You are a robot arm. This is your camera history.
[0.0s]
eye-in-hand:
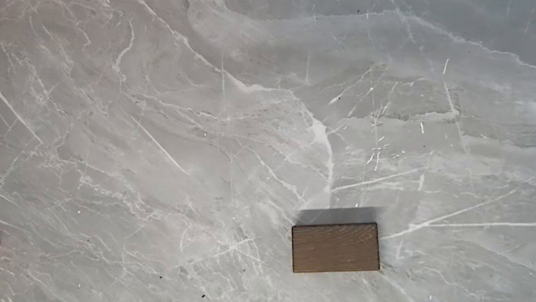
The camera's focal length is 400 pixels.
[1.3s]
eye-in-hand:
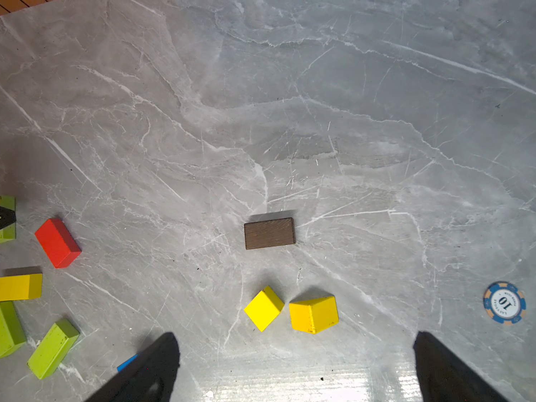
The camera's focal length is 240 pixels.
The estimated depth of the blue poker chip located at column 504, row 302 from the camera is 10 in.
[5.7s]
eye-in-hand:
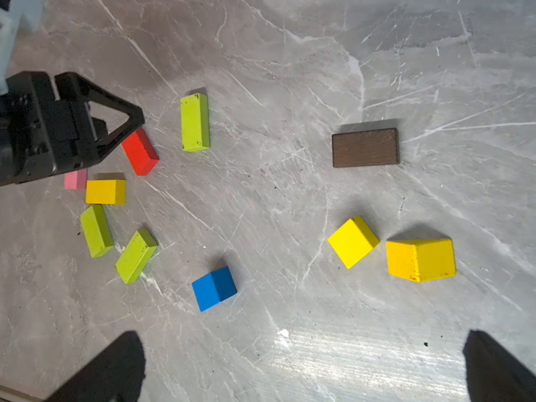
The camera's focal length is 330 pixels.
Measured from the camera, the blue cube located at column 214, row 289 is 13 in away.
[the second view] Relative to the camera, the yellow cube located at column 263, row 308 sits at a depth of 10 in.
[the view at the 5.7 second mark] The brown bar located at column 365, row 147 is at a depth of 12 in.
